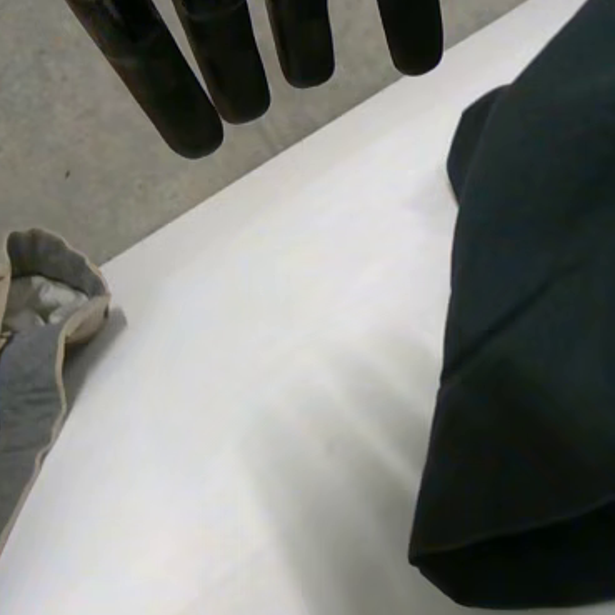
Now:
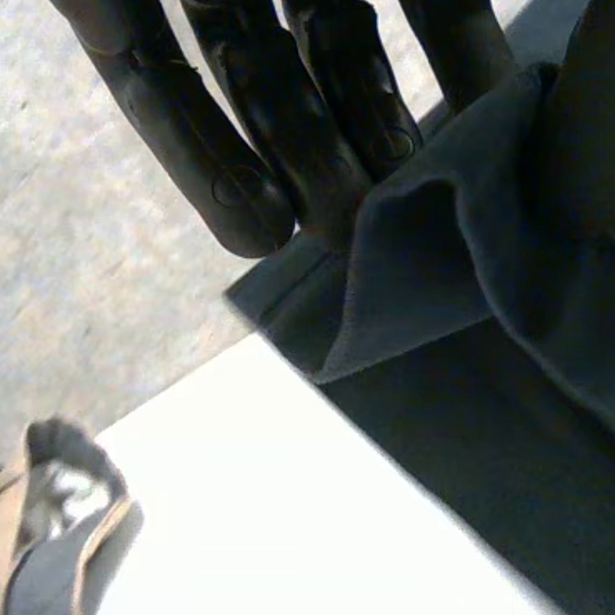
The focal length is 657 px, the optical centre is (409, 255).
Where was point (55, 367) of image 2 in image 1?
[39, 208]
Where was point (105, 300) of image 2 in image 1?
[84, 143]
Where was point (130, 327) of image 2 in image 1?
[110, 172]
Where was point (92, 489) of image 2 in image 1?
[76, 301]
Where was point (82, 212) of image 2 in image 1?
[55, 51]
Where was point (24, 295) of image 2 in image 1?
[2, 134]
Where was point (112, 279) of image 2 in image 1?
[90, 121]
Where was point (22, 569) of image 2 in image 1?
[7, 348]
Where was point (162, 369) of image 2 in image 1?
[144, 216]
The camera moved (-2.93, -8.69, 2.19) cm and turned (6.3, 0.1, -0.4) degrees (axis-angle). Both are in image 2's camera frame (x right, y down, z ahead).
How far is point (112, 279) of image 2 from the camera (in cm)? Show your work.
In image 1: (90, 121)
Lens distortion: small
Without the rotation = (90, 121) rotated by (-6.3, -0.1, 0.4) degrees = (94, 193)
Shift in y = 193 - 279 = -86 px
Pixels from centre = 193 - 255 = -62 px
Depth = (focal length * move down - pixels from centre * move ahead) / shift = (657 * (-8.69) - (-62) * 2.19) / (-86) = (-5709.33 - (-135.78)) / (-86) = -5573.55 / (-86) = 64.8 cm
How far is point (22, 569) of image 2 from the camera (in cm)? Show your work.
In image 1: (7, 348)
Lens distortion: small
Without the rotation = (7, 348) rotated by (-6.3, -0.1, 0.4) degrees = (-4, 420)
Shift in y = 420 - 569 = -149 px
Pixels from centre = 420 - 255 = 165 px
Depth = (focal length * move down - pixels from centre * move ahead) / shift = (657 * (-8.69) - 165 * 2.19) / (-149) = (-5709.33 - 361.35) / (-149) = -6070.68 / (-149) = 40.7 cm
